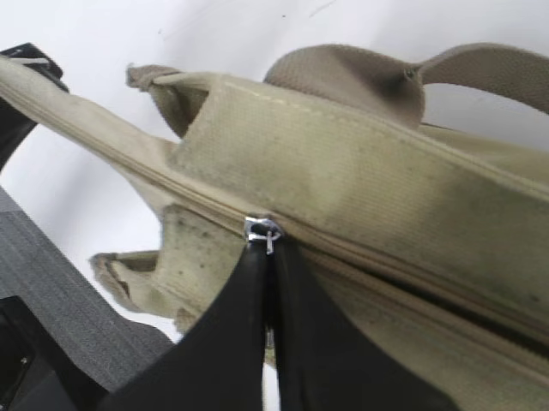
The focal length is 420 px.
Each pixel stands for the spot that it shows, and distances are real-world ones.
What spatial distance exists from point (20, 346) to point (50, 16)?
1.071ft

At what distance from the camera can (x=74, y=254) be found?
0.487m

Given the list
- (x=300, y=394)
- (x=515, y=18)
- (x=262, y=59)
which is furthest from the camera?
(x=262, y=59)

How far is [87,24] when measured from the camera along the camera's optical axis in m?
0.400

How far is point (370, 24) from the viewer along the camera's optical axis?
28.5 centimetres

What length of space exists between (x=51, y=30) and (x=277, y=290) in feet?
1.429

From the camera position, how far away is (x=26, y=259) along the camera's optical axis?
1598mm

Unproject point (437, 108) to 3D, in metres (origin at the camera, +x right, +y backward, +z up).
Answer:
(0.104, -0.275, 0.053)

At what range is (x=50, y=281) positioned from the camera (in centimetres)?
155.3

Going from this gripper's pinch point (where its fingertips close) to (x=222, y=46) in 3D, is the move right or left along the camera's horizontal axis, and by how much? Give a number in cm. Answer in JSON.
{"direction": "left", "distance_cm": 4.2}

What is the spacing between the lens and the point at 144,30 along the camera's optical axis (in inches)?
14.64

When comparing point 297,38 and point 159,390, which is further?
point 297,38

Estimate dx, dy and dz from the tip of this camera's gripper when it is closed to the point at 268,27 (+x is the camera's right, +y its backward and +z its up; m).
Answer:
(-0.004, -0.198, 0.148)

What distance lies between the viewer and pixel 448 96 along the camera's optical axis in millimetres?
271

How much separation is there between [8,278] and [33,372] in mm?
1434

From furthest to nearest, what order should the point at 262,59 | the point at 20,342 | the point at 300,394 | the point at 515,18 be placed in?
1. the point at 20,342
2. the point at 262,59
3. the point at 515,18
4. the point at 300,394

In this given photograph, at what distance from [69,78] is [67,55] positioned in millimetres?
22

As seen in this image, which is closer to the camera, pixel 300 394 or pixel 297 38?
pixel 300 394

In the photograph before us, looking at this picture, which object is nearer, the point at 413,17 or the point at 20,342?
the point at 413,17

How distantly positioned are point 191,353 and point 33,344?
434 mm

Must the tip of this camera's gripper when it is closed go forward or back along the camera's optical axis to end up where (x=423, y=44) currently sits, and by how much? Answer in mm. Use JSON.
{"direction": "forward", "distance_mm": 152}

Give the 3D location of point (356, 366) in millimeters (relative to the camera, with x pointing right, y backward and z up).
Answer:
(12, -65, -27)

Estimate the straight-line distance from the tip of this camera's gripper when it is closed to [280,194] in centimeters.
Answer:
2.4

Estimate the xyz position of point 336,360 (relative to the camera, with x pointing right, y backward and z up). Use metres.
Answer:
(0.010, -0.067, -0.027)

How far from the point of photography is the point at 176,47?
0.361 m

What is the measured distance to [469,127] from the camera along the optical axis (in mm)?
269

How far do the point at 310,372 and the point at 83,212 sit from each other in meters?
0.453
